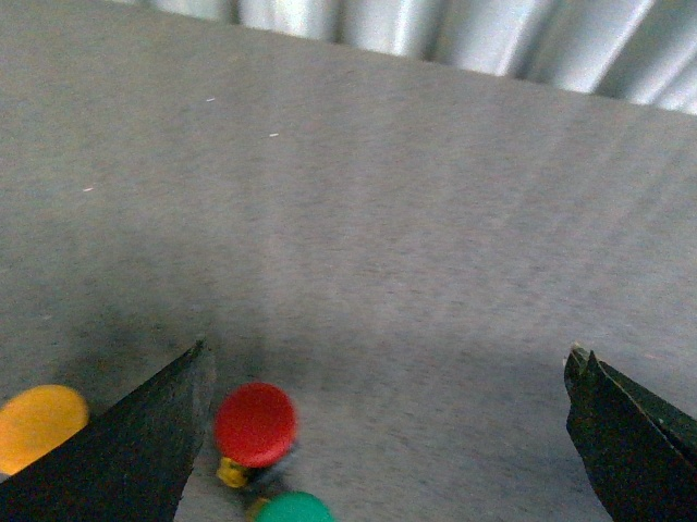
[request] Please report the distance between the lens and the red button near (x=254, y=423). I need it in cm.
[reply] about 19.5 centimetres
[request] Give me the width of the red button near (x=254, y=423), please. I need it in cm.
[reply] about 3.7 centimetres
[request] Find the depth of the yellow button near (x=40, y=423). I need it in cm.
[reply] about 18.6 centimetres
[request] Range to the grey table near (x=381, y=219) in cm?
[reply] about 38.3 centimetres
